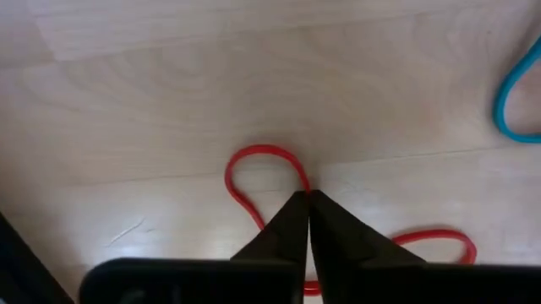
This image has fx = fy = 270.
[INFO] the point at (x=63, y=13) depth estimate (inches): 3.0
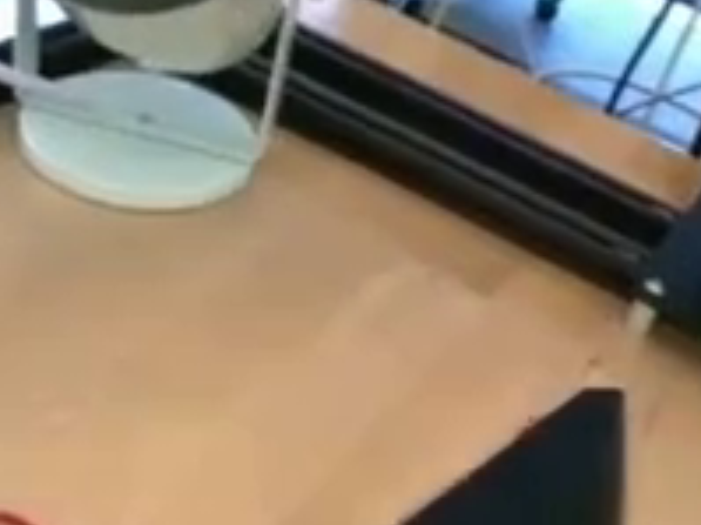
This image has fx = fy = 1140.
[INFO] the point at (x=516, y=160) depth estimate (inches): 24.3
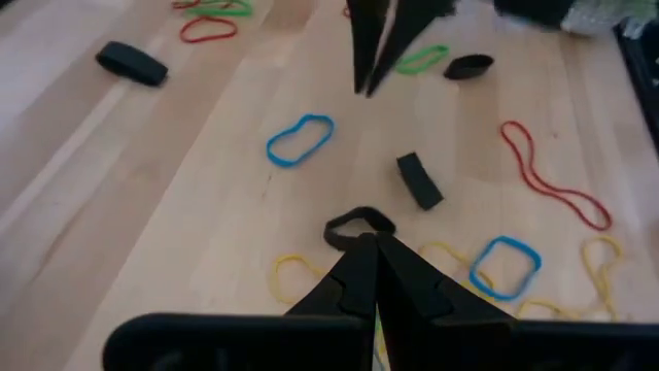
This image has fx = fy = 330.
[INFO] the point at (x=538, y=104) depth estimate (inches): 15.1
